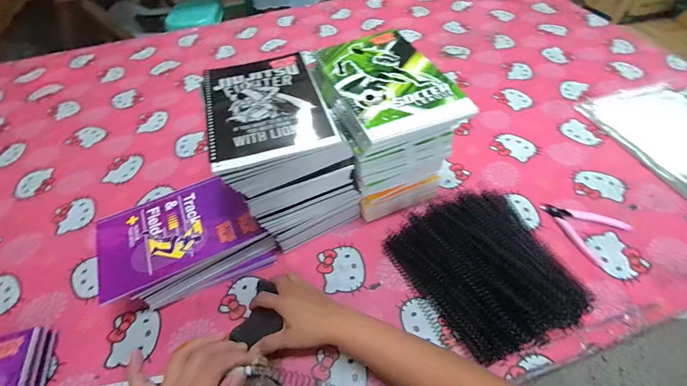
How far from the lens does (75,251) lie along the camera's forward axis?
57.2cm

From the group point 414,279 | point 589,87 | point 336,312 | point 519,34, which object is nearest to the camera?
point 336,312

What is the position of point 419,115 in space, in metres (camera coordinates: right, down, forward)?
(0.094, -0.096, 0.398)

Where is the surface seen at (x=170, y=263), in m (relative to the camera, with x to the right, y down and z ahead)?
(-0.242, 0.099, 0.452)

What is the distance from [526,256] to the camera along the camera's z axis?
0.438m

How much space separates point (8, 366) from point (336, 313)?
44.3 centimetres

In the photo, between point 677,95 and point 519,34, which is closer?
point 677,95

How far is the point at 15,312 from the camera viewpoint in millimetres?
500

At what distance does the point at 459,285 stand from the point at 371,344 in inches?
6.10

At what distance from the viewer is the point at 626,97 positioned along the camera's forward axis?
736mm

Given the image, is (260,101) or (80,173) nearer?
(260,101)

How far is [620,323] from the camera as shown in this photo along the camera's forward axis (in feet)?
1.461

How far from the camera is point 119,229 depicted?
483mm

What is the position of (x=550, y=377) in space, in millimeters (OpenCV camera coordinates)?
(715, 638, 1117)

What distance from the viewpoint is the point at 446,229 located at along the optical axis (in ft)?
1.564

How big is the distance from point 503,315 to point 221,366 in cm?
33.3

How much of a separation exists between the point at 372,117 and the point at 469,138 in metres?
0.373

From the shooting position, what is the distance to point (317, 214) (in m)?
0.503

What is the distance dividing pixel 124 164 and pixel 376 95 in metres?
0.571

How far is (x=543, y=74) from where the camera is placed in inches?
31.85

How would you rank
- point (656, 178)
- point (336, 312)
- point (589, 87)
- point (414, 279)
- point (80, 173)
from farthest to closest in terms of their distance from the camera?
point (589, 87), point (80, 173), point (656, 178), point (414, 279), point (336, 312)

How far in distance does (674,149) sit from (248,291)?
0.826 m

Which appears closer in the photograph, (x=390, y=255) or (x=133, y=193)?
(x=390, y=255)
